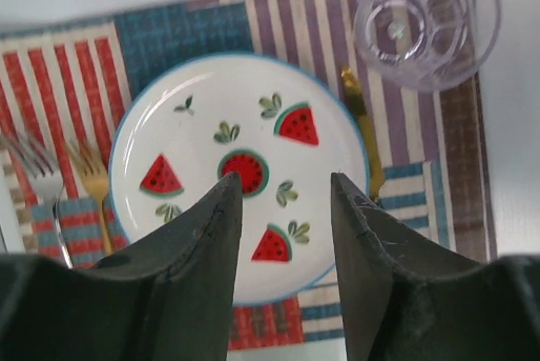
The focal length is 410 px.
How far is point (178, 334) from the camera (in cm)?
6.3
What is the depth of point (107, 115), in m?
0.335
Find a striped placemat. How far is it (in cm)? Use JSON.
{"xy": [62, 82], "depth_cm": 33.1}
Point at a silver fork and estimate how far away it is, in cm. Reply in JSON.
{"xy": [39, 162], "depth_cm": 33.8}
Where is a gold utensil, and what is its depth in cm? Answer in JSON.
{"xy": [354, 101], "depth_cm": 33.2}
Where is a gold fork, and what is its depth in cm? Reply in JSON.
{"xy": [88, 162], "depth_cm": 34.1}
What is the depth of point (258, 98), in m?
0.324
